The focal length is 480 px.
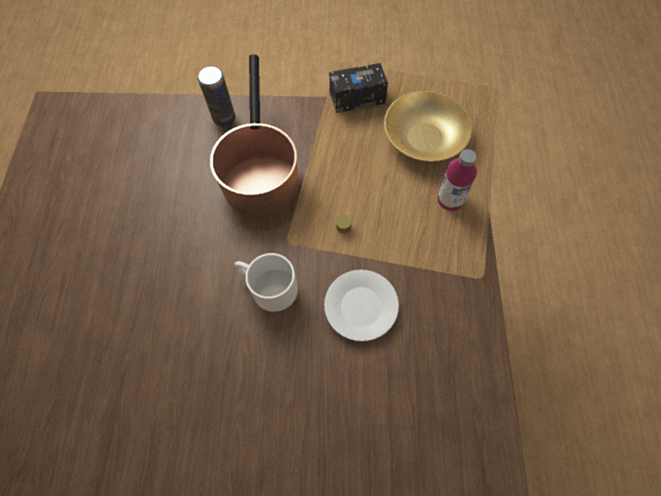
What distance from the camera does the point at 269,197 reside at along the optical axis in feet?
3.117

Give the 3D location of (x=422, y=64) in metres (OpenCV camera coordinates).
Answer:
(0.447, -0.885, 2.277)

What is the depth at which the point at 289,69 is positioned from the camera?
2273mm

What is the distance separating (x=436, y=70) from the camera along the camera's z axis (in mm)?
2259

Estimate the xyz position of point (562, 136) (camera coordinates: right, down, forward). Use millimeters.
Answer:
(1041, -499, 2084)

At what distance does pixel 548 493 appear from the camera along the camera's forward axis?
149.4cm

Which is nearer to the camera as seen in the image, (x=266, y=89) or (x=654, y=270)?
(x=654, y=270)

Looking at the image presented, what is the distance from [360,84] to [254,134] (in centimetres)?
26.7

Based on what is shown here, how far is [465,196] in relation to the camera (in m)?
0.966

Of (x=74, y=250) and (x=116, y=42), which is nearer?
(x=74, y=250)

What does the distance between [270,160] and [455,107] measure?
0.441 meters

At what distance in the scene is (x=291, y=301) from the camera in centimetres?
91.9

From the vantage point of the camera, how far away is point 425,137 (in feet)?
3.562

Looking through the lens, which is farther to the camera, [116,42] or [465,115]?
[116,42]

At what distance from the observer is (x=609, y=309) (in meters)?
1.744

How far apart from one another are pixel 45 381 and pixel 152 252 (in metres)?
0.291

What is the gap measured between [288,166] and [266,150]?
0.205 feet
